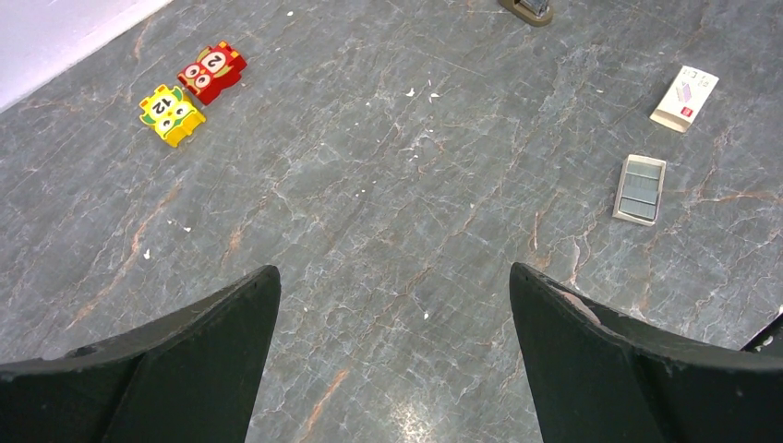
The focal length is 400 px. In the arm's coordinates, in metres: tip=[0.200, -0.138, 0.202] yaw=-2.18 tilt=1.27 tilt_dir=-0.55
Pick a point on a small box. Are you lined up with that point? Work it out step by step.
Small box: pixel (637, 200)
Where the gripper would land if lowered vertically: (439, 332)
Offset right in the picture ≈ 0.168 m
Offset up in the picture ≈ 0.099 m
Picture right, in the arm's axes = (cos(yaw), sin(yaw)) = (cos(-2.18), sin(-2.18)) = (-0.572, -0.820)
Picture up, in the arm's axes = (-sin(yaw), cos(yaw)) = (0.820, -0.572)
Move = offset right × picture right + offset up × picture up = 0.168 × (-0.572, -0.820) + 0.099 × (0.820, -0.572) = (-0.015, -0.194) m
Target = tip + move = (0.200, -0.138) + (-0.015, -0.194) = (0.185, -0.332) m
Length of the move = √((-0.015)² + (-0.194)²) = 0.195 m
Lined up (within 0.02 m)? 0.195 ≥ 0.02, so no
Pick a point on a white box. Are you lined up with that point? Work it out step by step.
White box: pixel (675, 113)
Where the gripper would land if lowered vertically: (439, 332)
Offset right in the picture ≈ 0.213 m
Offset up in the picture ≈ 0.175 m
Picture right, in the arm's axes = (cos(yaw), sin(yaw)) = (cos(-2.18), sin(-2.18)) = (-0.572, -0.820)
Picture up, in the arm's axes = (-sin(yaw), cos(yaw)) = (0.820, -0.572)
Move = offset right × picture right + offset up × picture up = 0.213 × (-0.572, -0.820) + 0.175 × (0.820, -0.572) = (0.022, -0.275) m
Target = tip + move = (0.200, -0.138) + (0.022, -0.275) = (0.222, -0.413) m
Length of the move = √(0.022² + (-0.275)²) = 0.276 m
Lined up (within 0.02 m)? 0.276 ≥ 0.02, so no
